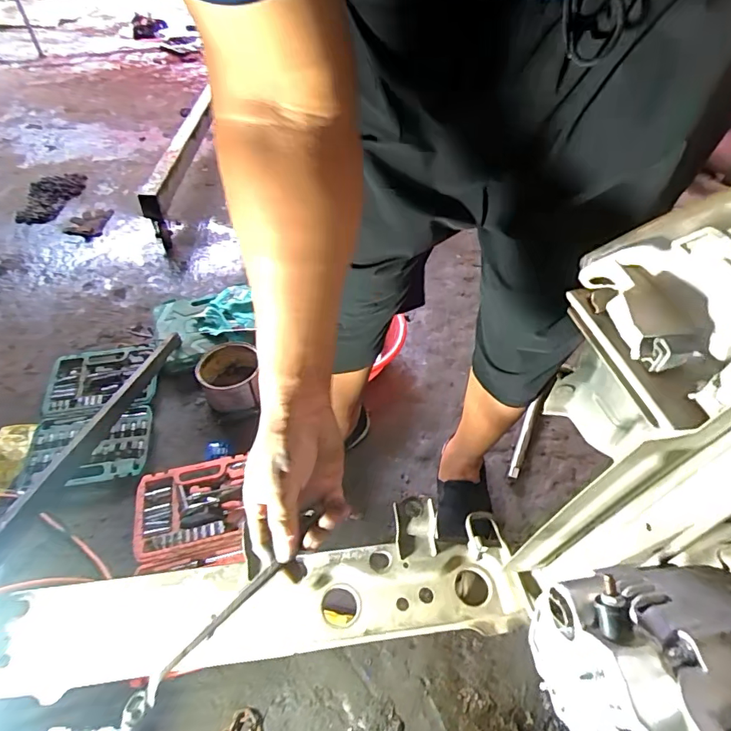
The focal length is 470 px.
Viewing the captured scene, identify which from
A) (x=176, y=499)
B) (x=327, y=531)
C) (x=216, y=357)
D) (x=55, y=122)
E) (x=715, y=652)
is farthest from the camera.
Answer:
(x=55, y=122)

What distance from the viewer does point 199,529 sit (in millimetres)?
890

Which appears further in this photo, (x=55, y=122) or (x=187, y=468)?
(x=55, y=122)

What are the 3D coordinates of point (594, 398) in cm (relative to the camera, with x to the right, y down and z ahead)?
(24.3, 3.5, 50.2)

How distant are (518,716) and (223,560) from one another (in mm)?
542

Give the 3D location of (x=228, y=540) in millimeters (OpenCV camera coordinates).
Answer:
(-256, 326, 878)

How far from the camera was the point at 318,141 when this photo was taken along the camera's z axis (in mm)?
337

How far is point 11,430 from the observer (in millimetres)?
991

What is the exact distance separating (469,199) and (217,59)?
1.080ft

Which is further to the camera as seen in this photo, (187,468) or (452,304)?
(452,304)

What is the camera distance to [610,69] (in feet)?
1.317

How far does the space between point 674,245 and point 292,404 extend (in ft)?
1.046

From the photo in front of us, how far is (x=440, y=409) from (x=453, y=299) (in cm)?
43.7

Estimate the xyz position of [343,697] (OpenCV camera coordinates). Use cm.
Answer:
(-3.6, 53.0, 75.2)

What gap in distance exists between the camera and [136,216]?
5.559ft

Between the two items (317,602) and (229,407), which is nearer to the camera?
(317,602)

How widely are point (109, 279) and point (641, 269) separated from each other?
4.834 ft

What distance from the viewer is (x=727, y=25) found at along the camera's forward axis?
0.362 metres

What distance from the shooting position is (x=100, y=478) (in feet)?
3.110

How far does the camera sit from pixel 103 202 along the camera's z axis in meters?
1.747

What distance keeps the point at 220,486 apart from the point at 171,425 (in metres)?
0.226

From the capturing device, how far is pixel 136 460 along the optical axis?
0.994 metres

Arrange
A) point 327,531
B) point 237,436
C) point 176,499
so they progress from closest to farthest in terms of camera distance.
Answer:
point 327,531 < point 176,499 < point 237,436
